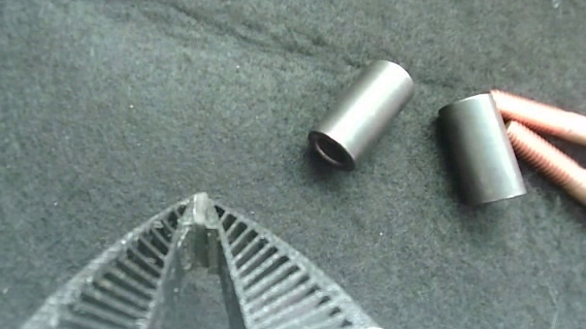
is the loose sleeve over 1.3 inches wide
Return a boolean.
False
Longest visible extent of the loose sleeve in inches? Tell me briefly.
Probably 1.4 inches.
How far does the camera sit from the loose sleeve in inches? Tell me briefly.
The loose sleeve sits about 5.2 inches away.
